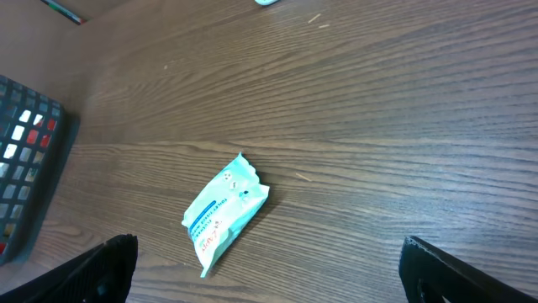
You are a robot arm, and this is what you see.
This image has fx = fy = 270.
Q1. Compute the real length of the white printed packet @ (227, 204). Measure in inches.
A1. around 4.3 inches

